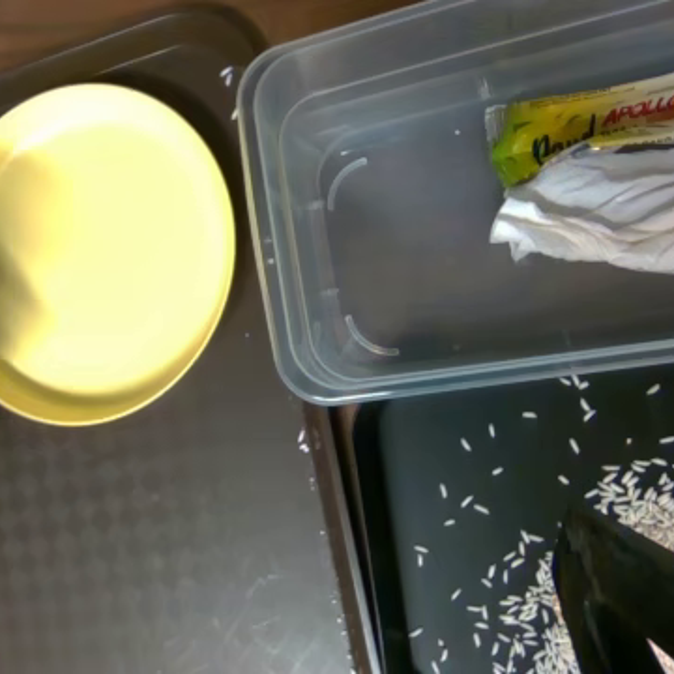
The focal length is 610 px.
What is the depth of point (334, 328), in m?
0.302
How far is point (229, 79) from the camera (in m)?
0.331
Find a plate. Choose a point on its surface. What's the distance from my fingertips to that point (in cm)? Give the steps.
Where the fingertips would meet: pixel (246, 557), depth ≈ 9.5 cm
Plate: pixel (85, 246), depth ≈ 35.0 cm
Ahead = object depth − fingertip depth = 35.0 − 9.5 = 25.5 cm
Right of the fingertips ≈ -9.3 cm
Down from the fingertips ≈ -8.6 cm
Straight-line distance = √(ahead² + right² + down²) = √(25.5² + (-9.3)² + (-8.6)²) = 28.5 cm
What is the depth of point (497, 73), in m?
0.279
